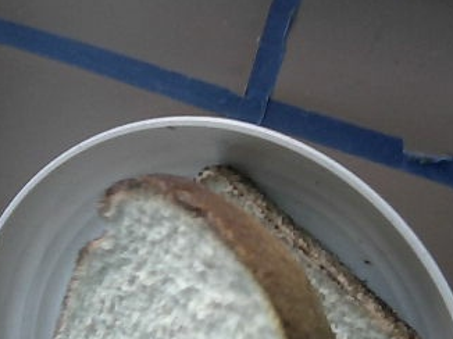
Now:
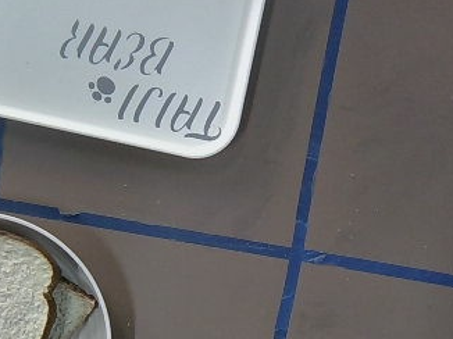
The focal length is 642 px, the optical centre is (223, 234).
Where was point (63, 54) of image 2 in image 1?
out of view
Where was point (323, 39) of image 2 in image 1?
out of view
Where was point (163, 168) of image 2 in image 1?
out of view
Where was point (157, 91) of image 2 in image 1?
out of view
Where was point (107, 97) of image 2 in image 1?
out of view
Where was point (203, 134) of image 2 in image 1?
out of view
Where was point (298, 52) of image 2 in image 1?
out of view
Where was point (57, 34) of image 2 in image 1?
out of view
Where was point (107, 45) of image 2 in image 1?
out of view
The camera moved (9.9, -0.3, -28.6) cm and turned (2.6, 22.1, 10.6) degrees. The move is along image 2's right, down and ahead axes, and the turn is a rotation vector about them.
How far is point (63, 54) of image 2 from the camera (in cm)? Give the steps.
In image 1: out of view, so can't triangulate
Depth by eye ≈ 49.4 cm
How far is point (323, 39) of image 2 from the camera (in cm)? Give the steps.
In image 1: out of view, so can't triangulate
Depth by eye ≈ 49.8 cm
